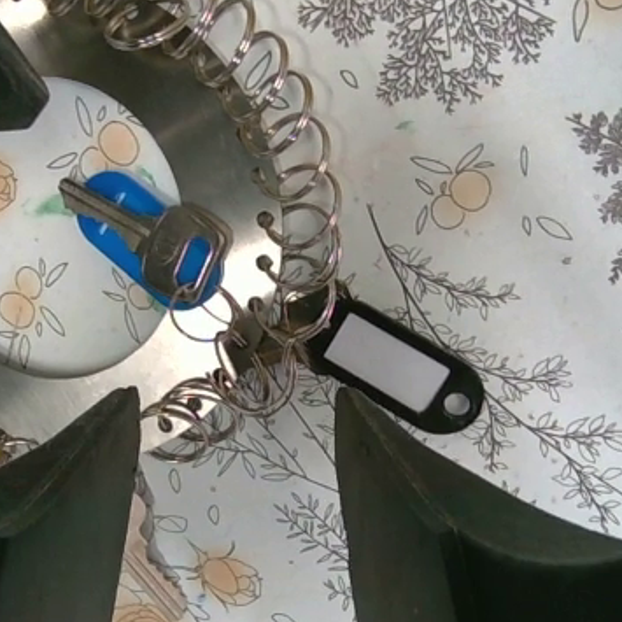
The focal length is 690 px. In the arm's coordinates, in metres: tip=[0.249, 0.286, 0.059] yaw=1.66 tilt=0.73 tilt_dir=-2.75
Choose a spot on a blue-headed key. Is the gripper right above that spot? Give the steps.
Blue-headed key: pixel (172, 249)
Where the gripper would land: (276, 356)
Error right in the picture ≈ -0.027 m
Error up in the picture ≈ 0.030 m
Picture right, in the arm's axes = (cos(yaw), sin(yaw)) = (cos(1.66), sin(1.66)) = (-0.089, 0.996)
Picture up, in the arm's axes = (-sin(yaw), cos(yaw)) = (-0.996, -0.089)
Move = error right × picture right + error up × picture up = -0.027 × (-0.089, 0.996) + 0.030 × (-0.996, -0.089) = (-0.027, -0.030) m
Goal = tip + move = (0.249, 0.286) + (-0.027, -0.030) = (0.222, 0.256) m
Length of the move = √((-0.027)² + (-0.030)²) = 0.040 m
Lined up (within 0.02 m)? 0.040 ≥ 0.02, so no
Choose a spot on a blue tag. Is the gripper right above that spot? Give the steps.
Blue tag: pixel (113, 184)
Where the gripper would land: (276, 356)
Error right in the picture ≈ -0.047 m
Error up in the picture ≈ 0.046 m
Picture right, in the arm's axes = (cos(yaw), sin(yaw)) = (cos(1.66), sin(1.66)) = (-0.089, 0.996)
Picture up, in the arm's axes = (-sin(yaw), cos(yaw)) = (-0.996, -0.089)
Move = error right × picture right + error up × picture up = -0.047 × (-0.089, 0.996) + 0.046 × (-0.996, -0.089) = (-0.042, -0.051) m
Goal = tip + move = (0.249, 0.286) + (-0.042, -0.051) = (0.207, 0.235) m
Length of the move = √((-0.042)² + (-0.051)²) = 0.066 m
Lined up (within 0.02 m)? 0.066 ≥ 0.02, so no
